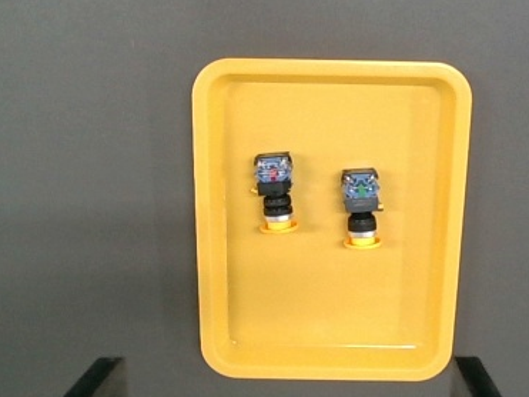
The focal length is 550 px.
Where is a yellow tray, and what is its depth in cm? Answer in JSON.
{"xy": [297, 304], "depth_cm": 59.4}
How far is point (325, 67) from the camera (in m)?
0.515
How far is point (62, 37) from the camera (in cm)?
53.7
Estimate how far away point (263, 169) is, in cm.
53.0
